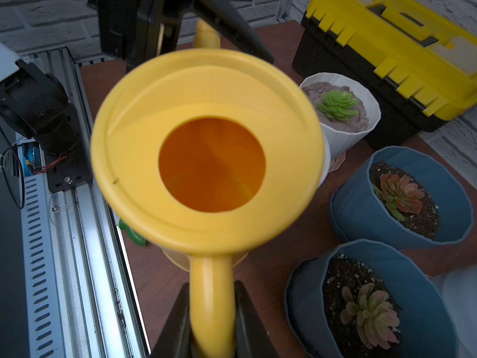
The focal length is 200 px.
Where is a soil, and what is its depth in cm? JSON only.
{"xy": [422, 222], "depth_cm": 29.2}
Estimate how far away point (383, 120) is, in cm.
42.8
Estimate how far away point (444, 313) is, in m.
0.21
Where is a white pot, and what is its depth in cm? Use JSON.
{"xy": [341, 140], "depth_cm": 33.6}
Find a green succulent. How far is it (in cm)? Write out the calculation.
Location: (337, 101)
Edge pixels: (335, 119), (340, 92)
Span in the image = √((340 − 335)² + (119 − 92)²) = 27 px
Physical span ≈ 4.4 cm
Distance from the camera = focal length × physical span ÷ span in the image = 200 × 4.4 ÷ 27 = 32.6 cm
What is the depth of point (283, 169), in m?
0.07
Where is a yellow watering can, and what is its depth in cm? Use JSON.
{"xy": [172, 130], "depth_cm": 8.1}
